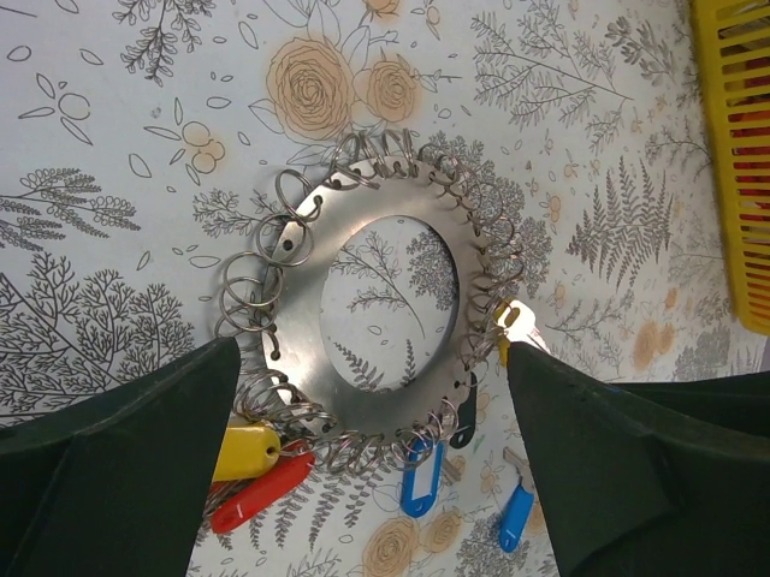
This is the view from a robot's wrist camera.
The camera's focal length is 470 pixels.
**Is it false or true that the yellow-tagged key at (x=249, y=450) lies on the side of the blue tag at (x=421, y=481) opposite the right?**
true

**Suppose two copies of the yellow-tagged key at (x=249, y=450) slid sideways at the same speed in opposite directions. Which way, right or left, is the one that exits the photo first going?**
left

